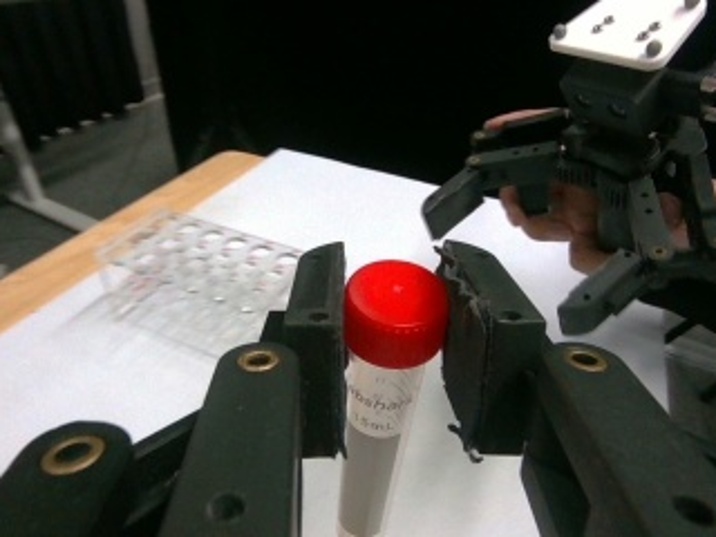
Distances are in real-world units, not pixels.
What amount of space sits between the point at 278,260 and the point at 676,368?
1311 millimetres

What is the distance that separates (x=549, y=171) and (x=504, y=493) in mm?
198

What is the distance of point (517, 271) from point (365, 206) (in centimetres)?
19.4

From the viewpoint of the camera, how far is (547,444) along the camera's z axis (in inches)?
2.86

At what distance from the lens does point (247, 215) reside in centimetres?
55.8

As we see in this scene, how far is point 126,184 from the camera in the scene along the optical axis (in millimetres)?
1902

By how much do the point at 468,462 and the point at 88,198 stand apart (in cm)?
189.7

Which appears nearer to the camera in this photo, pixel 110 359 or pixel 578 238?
pixel 578 238

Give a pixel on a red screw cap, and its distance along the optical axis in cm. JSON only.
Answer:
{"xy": [394, 312], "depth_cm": 9.0}

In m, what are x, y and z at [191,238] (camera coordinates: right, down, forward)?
(-0.136, -0.025, 0.393)

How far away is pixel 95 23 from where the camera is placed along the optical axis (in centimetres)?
216.4

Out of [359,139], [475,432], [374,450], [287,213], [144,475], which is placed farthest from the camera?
[359,139]

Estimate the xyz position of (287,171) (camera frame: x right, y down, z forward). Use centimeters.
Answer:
(-9.5, -13.1, 65.2)

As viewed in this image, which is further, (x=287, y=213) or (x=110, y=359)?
(x=287, y=213)

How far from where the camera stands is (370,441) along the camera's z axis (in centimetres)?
10.7

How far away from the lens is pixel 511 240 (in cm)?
53.2

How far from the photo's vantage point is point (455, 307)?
0.297 feet

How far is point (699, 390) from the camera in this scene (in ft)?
4.061
